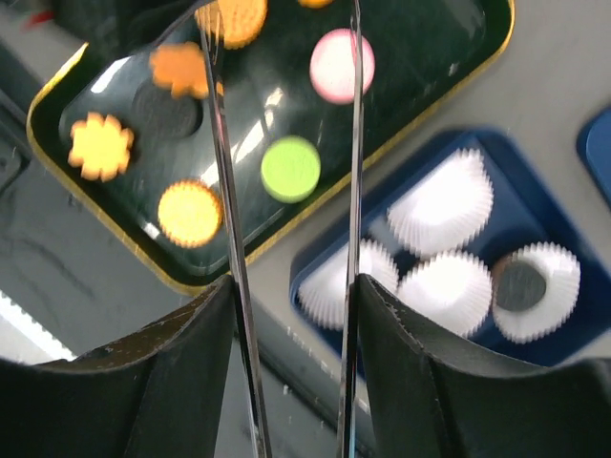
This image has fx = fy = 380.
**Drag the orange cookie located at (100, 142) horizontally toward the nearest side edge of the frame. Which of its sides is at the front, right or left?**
Left

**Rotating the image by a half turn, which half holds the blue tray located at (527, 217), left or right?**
Left

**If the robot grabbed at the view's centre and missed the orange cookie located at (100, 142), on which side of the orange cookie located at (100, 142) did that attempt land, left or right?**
Right

